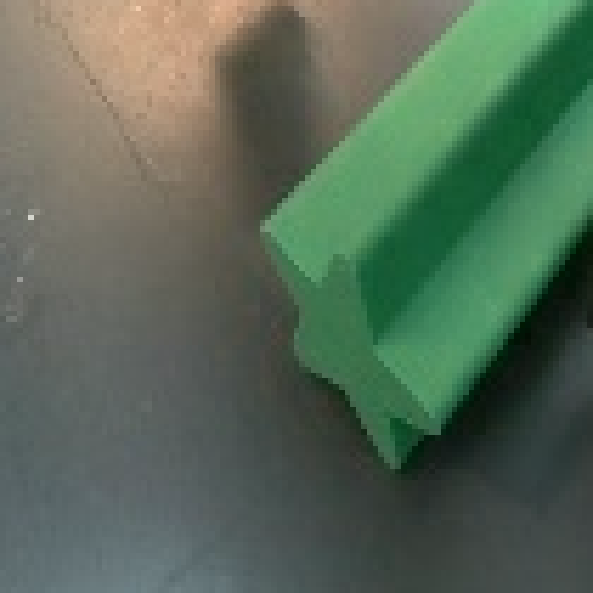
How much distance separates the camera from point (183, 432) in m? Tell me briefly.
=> Roughly 0.141 meters from the viewpoint.
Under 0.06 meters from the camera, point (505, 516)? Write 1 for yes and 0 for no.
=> 0
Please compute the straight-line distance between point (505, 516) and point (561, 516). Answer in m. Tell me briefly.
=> Estimated: 0.009 meters.
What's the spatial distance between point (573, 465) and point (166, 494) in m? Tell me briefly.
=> Roughly 0.063 meters in a straight line.
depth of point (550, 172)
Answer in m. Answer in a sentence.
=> I'd say 0.134 meters.
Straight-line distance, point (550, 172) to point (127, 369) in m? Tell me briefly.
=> roughly 0.072 meters
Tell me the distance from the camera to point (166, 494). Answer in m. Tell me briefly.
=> Estimated at 0.137 meters.
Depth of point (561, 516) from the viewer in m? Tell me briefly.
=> 0.132 meters or so.
